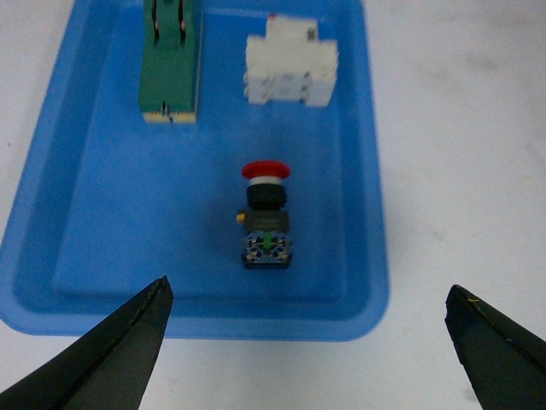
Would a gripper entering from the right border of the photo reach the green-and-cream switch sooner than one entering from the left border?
no
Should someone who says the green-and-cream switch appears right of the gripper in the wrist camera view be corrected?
yes
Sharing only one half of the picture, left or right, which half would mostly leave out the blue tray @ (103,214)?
right
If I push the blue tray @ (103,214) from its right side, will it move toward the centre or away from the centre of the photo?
away from the centre
